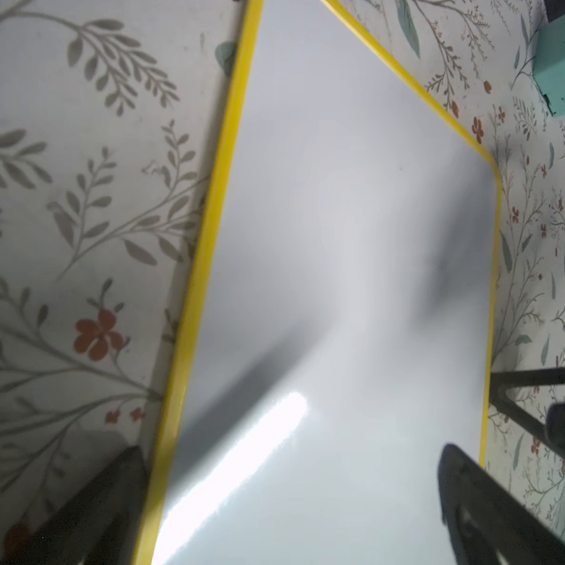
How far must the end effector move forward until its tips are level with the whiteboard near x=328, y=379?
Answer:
Roughly 43 mm
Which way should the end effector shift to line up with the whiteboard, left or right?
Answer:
Right
